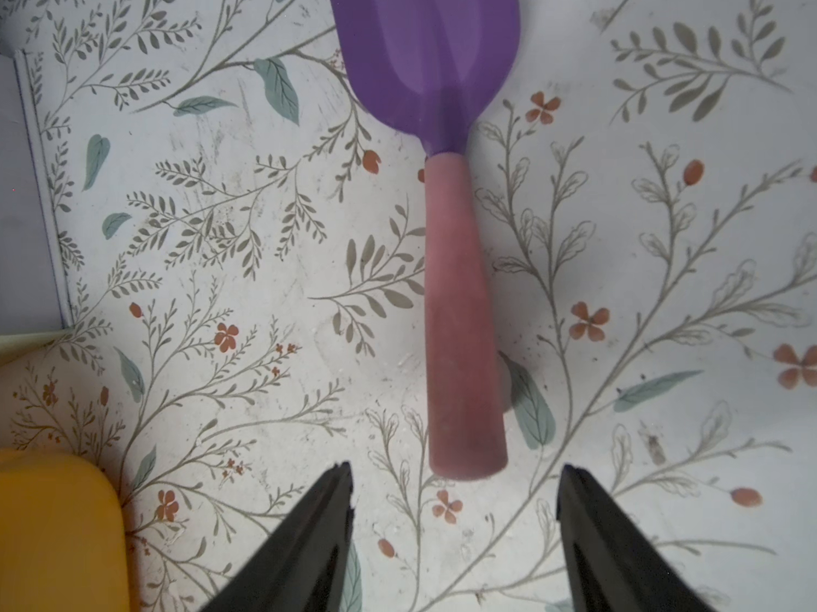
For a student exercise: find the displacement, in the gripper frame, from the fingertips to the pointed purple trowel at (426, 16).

1.4 cm left; 10.9 cm up; 10.7 cm forward

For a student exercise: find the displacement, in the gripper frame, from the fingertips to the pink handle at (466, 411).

0.1 cm right; 0.2 cm up; 2.3 cm forward

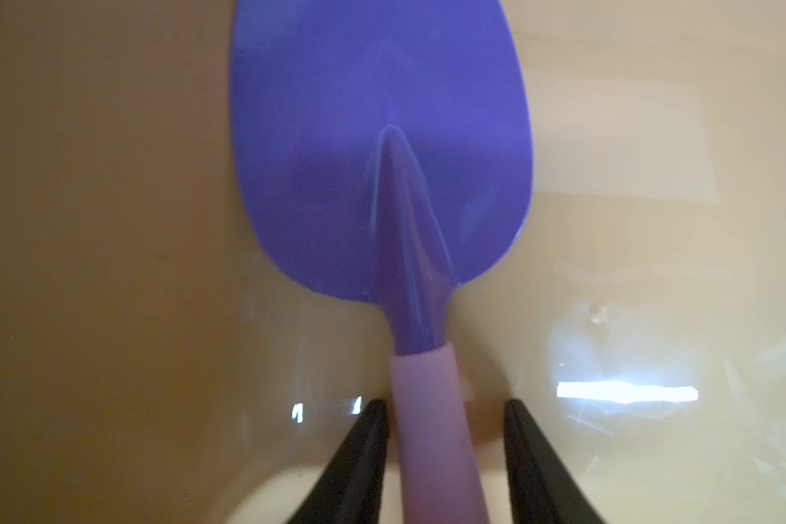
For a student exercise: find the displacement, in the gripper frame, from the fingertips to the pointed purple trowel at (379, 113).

1.6 cm left; 7.4 cm up; 2.5 cm forward

